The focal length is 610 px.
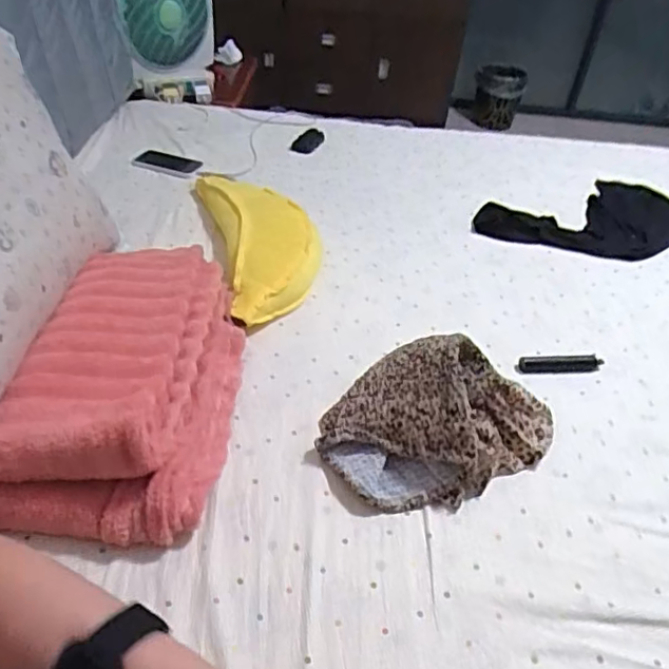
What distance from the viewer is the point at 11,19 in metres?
1.057

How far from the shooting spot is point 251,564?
0.627m

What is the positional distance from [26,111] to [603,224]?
106.6 cm

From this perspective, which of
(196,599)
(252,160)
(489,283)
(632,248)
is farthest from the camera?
(252,160)

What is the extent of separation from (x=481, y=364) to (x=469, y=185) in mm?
736

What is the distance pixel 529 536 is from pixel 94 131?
4.039ft

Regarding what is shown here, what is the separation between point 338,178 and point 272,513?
2.965ft

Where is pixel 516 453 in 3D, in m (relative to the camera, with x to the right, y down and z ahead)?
(0.228, 0.150, 0.777)

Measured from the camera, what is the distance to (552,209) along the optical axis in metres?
1.347

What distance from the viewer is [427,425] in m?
0.715

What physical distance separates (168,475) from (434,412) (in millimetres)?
309

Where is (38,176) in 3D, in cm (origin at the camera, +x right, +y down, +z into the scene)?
(-40.5, -21.5, 82.8)

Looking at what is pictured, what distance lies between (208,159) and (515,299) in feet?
2.574

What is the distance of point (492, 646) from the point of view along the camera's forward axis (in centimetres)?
58.9

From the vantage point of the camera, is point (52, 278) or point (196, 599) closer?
point (196, 599)

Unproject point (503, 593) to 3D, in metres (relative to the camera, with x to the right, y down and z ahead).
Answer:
(0.174, 0.267, 0.628)

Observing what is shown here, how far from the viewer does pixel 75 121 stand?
1307 mm

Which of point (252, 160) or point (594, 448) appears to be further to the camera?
point (252, 160)

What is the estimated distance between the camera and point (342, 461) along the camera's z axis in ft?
2.356

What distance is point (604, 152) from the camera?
5.666 ft

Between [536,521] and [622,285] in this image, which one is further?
[622,285]

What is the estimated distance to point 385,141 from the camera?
1.570m

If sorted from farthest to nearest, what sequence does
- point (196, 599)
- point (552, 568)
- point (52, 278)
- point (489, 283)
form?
1. point (489, 283)
2. point (52, 278)
3. point (552, 568)
4. point (196, 599)
